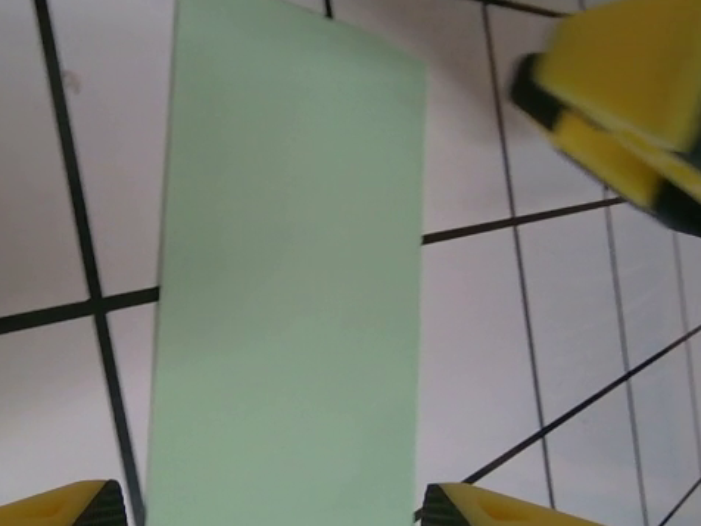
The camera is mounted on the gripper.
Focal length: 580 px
the pale green paper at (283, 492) distance from lens (inches):
7.0
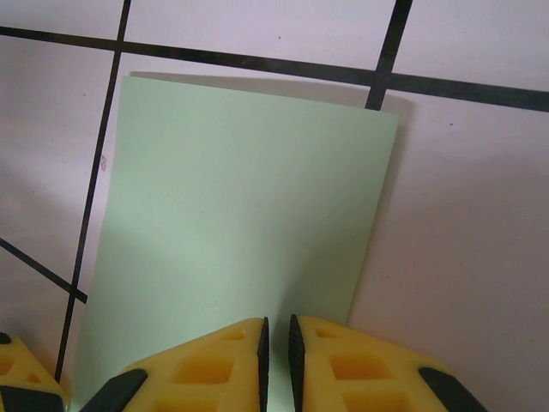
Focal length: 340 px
the pale green paper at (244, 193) distance from lens (inches):
4.0
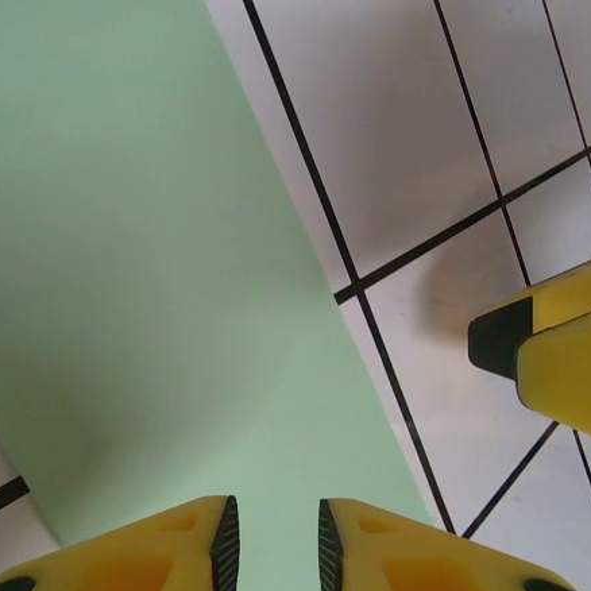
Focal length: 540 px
the pale green paper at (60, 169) distance from lens (inches):
4.6
